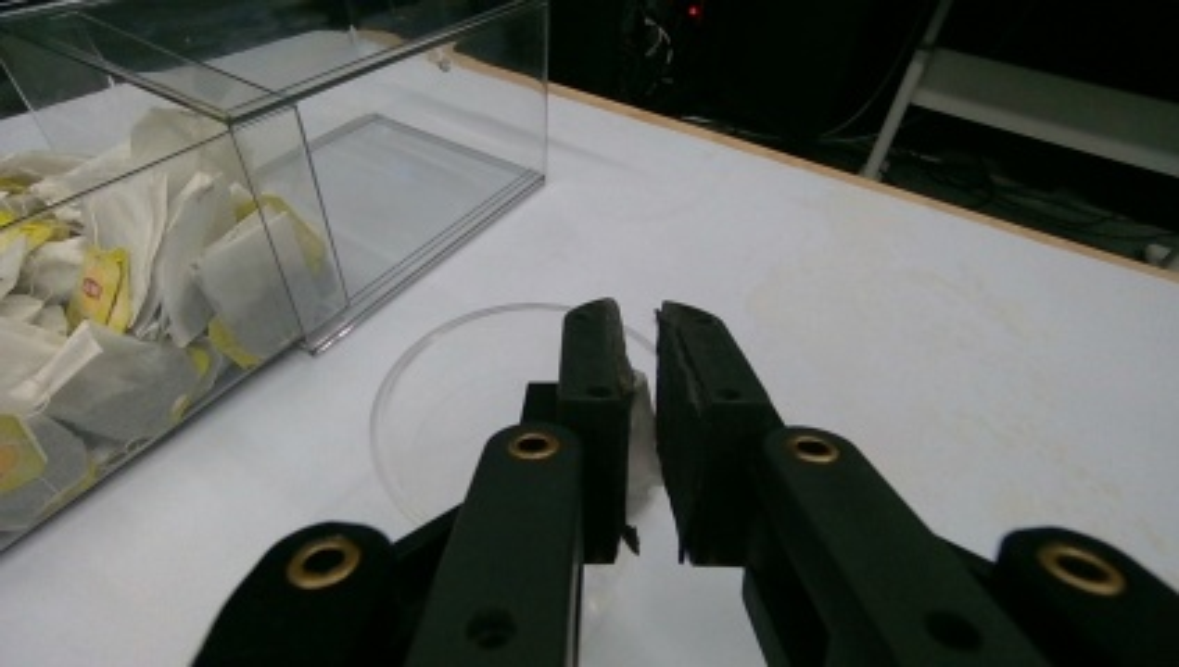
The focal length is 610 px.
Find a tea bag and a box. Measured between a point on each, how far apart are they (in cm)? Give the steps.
Tea bag: at (123, 382), depth ≈ 20.1 cm
Box: at (262, 151), depth ≈ 20.2 cm
Gap in the image plane ≈ 9.0 cm
Depth gap = 20.2 - 20.1 = 0.1 cm
Total distance = sqrt(gap in the image plane^2 + depth gap^2) = sqrt(9.0^2 + 0.1^2) = 9.0 cm
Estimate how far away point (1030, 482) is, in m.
0.239
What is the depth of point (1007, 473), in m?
0.242
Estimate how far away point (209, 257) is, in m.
0.208
